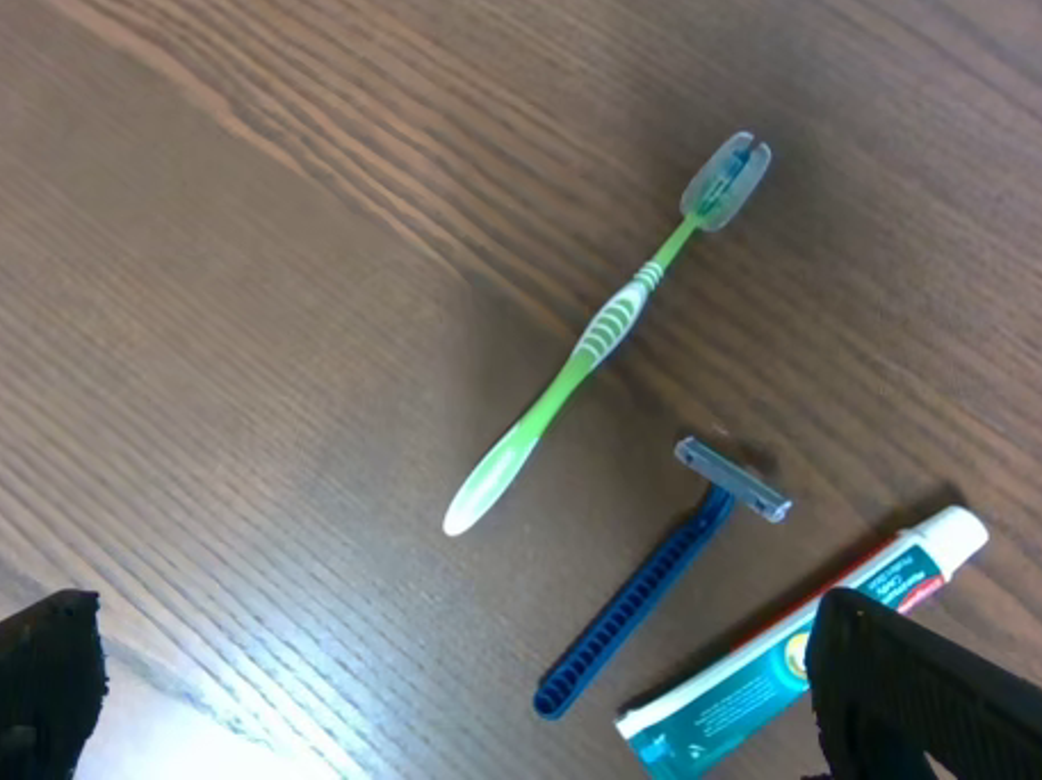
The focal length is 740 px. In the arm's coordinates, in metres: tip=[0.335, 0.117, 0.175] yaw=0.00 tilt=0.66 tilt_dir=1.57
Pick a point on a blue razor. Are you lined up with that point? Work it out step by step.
Blue razor: at (655, 580)
Where the gripper would land, going straight down: (439, 560)
Error right in the image: about 0.080 m
Error up in the image: about -0.006 m
Image right, in the arm's axes = (cos(yaw), sin(yaw)) = (cos(0.00), sin(0.00)) = (1.000, 0.000)
Image up, in the arm's axes = (-sin(yaw), cos(yaw)) = (0.000, 1.000)
Move = error right * image right + error up * image up = 0.080 * (1.000, 0.000) + (-0.006) * (0.000, 1.000) = (0.080, -0.006) m
Target = tip + move = (0.335, 0.117) + (0.080, -0.006) = (0.415, 0.111) m
Length of the move = sqrt(0.080^2 + (-0.006)^2) = 0.080 m
Lined up (within 0.02 m)? 0.080 >= 0.02, so no
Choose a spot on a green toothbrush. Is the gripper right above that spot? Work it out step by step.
Green toothbrush: at (598, 347)
Where the gripper would land, going straight down: (439, 560)
Error right in the image: about 0.060 m
Error up in the image: about 0.080 m
Image right, in the arm's axes = (cos(yaw), sin(yaw)) = (cos(0.00), sin(0.00)) = (1.000, 0.000)
Image up, in the arm's axes = (-sin(yaw), cos(yaw)) = (0.000, 1.000)
Move = error right * image right + error up * image up = 0.060 * (1.000, 0.000) + 0.080 * (0.000, 1.000) = (0.060, 0.080) m
Target = tip + move = (0.335, 0.117) + (0.060, 0.080) = (0.395, 0.197) m
Length of the move = sqrt(0.060^2 + 0.080^2) = 0.100 m
Lined up (within 0.02 m)? 0.100 >= 0.02, so no
